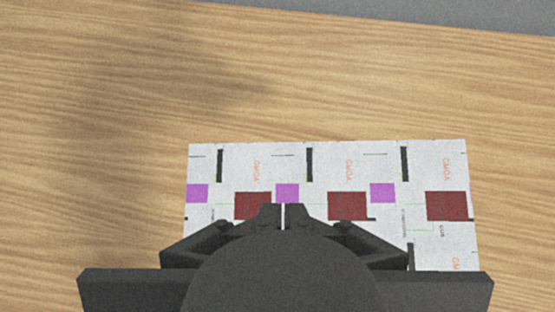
The distance from the camera to the surface at 513,213 comes out to 0.328 meters.
The actual distance between the surface at 513,213 and the surface at 519,243 is close to 0.029 meters.
The surface at 522,249 and the surface at 267,62 sit about 0.325 meters from each other.
Looking through the camera, the surface at 267,62 is about 0.387 meters away.
The direct distance between the surface at 331,140 and the surface at 136,246 works out to 0.240 meters.
The surface at 136,246 is at a depth of 0.357 meters.
Between the surface at 35,205 and the surface at 519,243, the one closer to the camera is the surface at 519,243.
